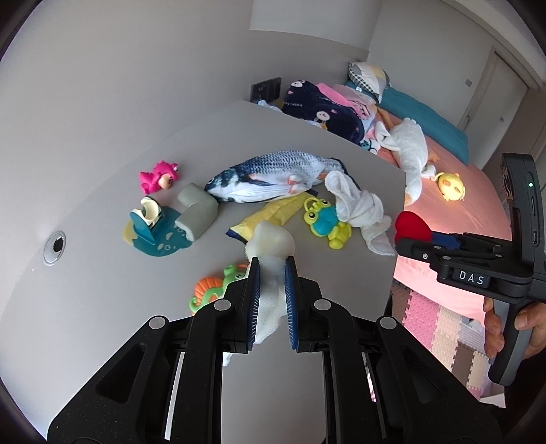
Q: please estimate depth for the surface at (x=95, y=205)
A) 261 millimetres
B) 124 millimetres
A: A
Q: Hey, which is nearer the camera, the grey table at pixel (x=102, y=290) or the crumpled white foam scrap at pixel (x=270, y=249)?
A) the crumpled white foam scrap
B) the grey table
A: A
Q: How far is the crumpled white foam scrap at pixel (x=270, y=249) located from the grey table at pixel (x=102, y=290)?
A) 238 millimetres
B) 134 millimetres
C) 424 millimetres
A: A
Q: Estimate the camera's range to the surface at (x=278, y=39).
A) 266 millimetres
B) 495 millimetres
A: B
